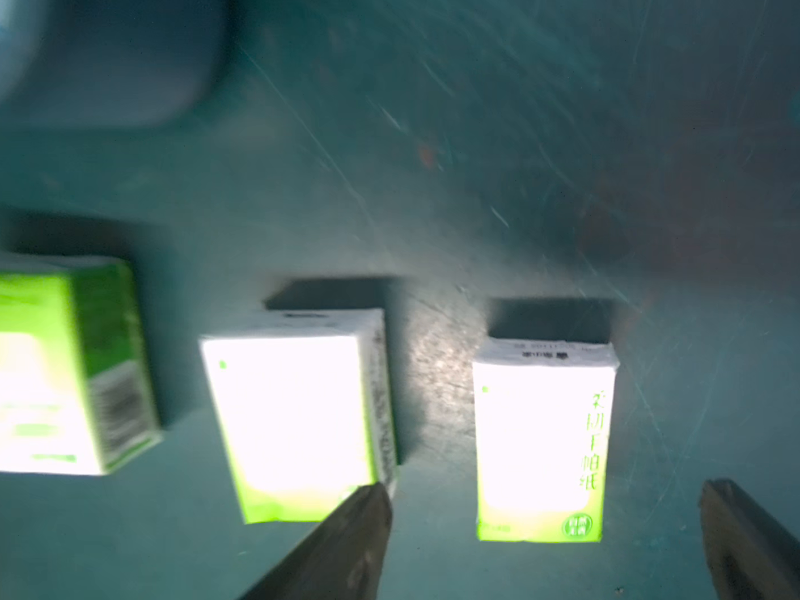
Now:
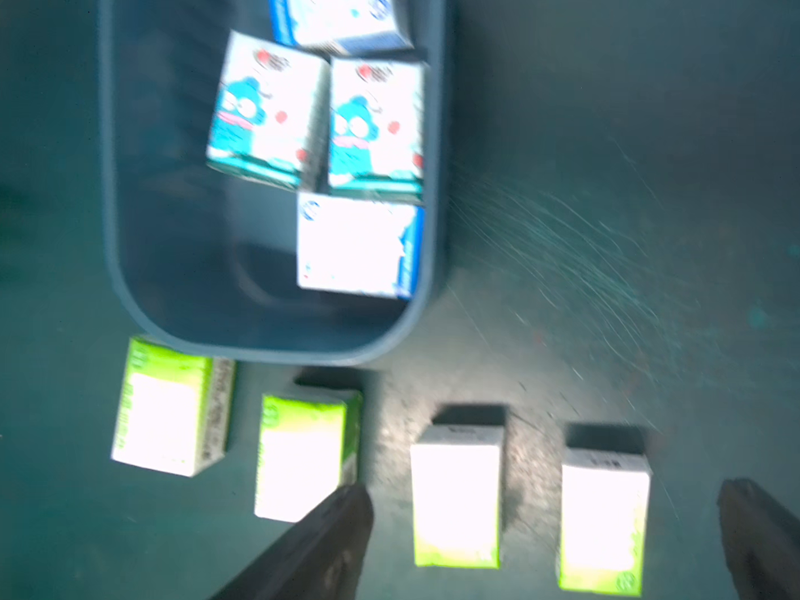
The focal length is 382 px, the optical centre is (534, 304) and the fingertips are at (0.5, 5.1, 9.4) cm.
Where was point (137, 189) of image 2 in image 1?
out of view
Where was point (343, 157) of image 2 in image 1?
out of view
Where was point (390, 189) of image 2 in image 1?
out of view
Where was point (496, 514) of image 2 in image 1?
[371, 440]
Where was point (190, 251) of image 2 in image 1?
out of view
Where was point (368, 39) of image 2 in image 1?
out of view
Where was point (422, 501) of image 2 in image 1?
[238, 430]
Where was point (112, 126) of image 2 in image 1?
out of view
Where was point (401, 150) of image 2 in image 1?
out of view
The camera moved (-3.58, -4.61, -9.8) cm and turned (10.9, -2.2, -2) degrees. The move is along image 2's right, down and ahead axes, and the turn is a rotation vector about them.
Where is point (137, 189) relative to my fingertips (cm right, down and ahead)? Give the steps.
In image 1: out of view, so can't triangulate
Depth ≈ 20.0 cm
Right of the camera ≈ -20.9 cm
Down from the camera ≈ -5.6 cm
Offset = (right, down, depth) − fingertips = (-20.9, -5.6, 20.0) − (0.5, 5.1, 9.4) = (-21.4, -10.7, 10.6) cm
Between the fingers? no
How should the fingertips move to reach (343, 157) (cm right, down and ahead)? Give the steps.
In image 1: out of view, so can't triangulate
Depth ≈ 22.1 cm
Right of the camera ≈ -11.1 cm
Down from the camera ≈ -7.9 cm
Offset = (right, down, depth) − fingertips = (-11.1, -7.9, 22.1) − (0.5, 5.1, 9.4) = (-11.6, -13.0, 12.7) cm
Between the fingers? no
